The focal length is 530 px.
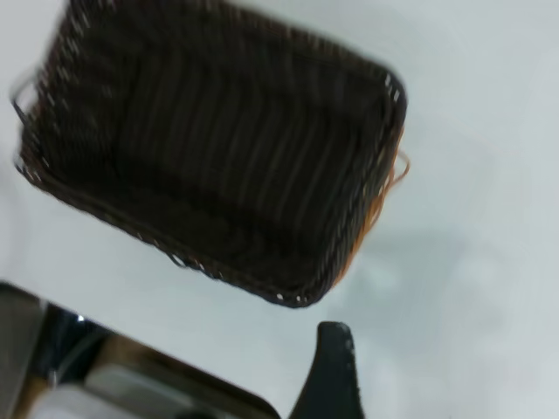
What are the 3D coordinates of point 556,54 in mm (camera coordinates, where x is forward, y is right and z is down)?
(545, 287, -163)

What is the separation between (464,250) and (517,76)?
0.188 meters

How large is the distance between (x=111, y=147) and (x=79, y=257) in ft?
0.436

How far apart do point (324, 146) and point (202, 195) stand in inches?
5.67

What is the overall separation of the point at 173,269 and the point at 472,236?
0.325 m

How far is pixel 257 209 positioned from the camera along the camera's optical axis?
0.576 metres

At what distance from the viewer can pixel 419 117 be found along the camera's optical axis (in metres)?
0.564

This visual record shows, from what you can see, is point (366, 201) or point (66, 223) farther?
point (66, 223)

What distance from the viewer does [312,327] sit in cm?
57.6

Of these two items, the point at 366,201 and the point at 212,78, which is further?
the point at 212,78

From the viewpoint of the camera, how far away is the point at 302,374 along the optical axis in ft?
1.890

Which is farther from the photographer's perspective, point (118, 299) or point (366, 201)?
point (118, 299)

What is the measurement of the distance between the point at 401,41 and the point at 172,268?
0.351 meters

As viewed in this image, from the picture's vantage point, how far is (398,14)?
566 millimetres

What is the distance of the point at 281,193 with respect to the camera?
57.2 centimetres

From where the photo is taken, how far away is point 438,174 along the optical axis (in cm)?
56.1

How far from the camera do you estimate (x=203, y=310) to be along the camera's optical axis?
0.593 metres

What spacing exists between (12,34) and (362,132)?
425 millimetres

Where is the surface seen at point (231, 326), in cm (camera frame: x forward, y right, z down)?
(58.8, -4.7, 12.4)

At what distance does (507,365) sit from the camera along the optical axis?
549 mm

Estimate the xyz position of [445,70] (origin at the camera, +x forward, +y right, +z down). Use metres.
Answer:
(0.560, 0.178, -0.151)
